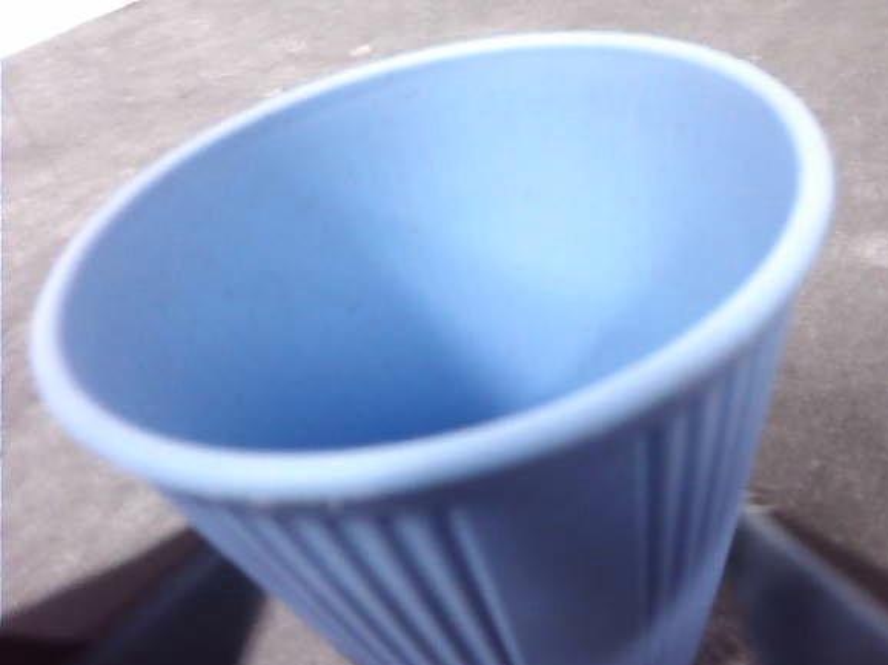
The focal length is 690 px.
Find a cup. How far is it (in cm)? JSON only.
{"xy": [432, 329], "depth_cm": 12.8}
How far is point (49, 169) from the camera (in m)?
0.408
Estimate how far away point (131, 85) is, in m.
0.507
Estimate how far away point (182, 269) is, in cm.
9.3
